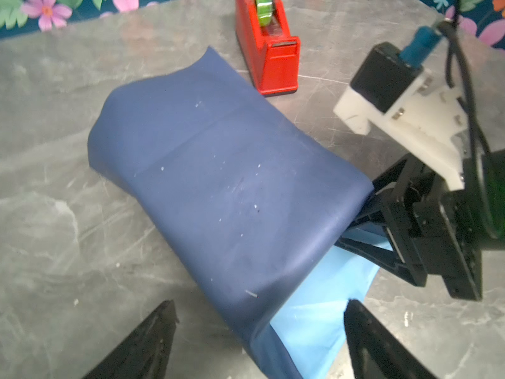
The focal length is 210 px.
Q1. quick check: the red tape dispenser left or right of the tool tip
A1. Right.

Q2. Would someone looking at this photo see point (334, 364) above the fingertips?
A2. No.

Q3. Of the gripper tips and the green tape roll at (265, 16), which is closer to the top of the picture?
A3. The green tape roll at (265, 16) is nearer the top of the picture than the gripper tips.

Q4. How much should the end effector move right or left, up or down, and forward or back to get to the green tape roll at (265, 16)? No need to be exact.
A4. 1 centimetre right, then 16 centimetres up, then 29 centimetres forward.

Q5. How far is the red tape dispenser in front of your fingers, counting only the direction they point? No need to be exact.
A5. 24 centimetres.

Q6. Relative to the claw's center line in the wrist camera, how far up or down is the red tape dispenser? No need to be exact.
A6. 12 centimetres up.

